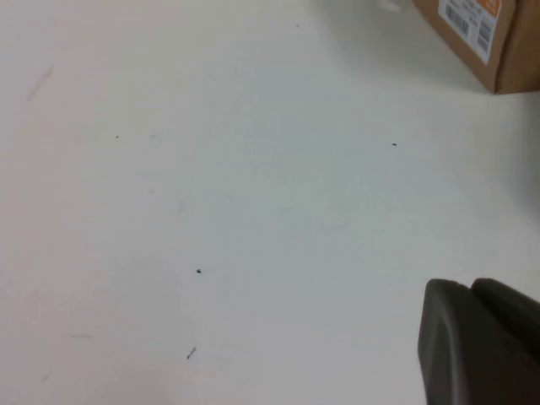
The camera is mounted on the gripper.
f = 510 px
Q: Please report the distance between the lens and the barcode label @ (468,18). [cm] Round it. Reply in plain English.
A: The camera's distance to the barcode label @ (468,18) comes out to 36 cm.
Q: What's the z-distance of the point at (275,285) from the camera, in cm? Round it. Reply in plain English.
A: The distance from the camera to the point at (275,285) is 28 cm.
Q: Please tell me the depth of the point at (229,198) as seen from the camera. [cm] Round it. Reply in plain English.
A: The camera sees the point at (229,198) at a depth of 32 cm.
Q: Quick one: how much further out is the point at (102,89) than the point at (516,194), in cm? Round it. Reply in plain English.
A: The extra depth of the point at (102,89) over the point at (516,194) is 9 cm.
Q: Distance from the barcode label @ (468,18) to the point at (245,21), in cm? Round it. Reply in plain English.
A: The Euclidean distance from the point at (245,21) to the barcode label @ (468,18) measures 18 cm.
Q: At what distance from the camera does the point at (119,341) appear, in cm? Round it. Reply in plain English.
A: The point at (119,341) is at a depth of 27 cm.
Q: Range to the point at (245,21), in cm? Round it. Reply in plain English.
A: The image puts the point at (245,21) at a depth of 44 cm.
